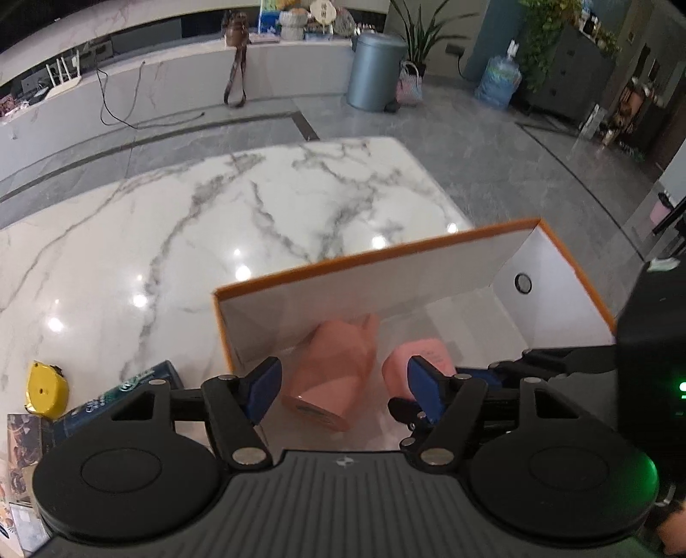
(1) Depth check: is the spot at pixel 529,214 in front of the spot at pixel 492,288 from the camera's point of view?
Solution: no
(2) Please estimate how far the spot at pixel 492,288 lies from the spot at pixel 529,214. No need to be exact.
Solution: roughly 106 centimeters
(3) Now find how far the spot at pixel 541,472 is from the spot at pixel 179,47. No need to be exact.
Solution: roughly 178 centimeters
(4) What's the depth of the spot at pixel 180,301 in this frame? No need to be exact.
Solution: roughly 28 centimeters
(5) distance the spot at pixel 364,56 and the spot at pixel 180,301
No need to be exact.
Solution: roughly 144 centimeters
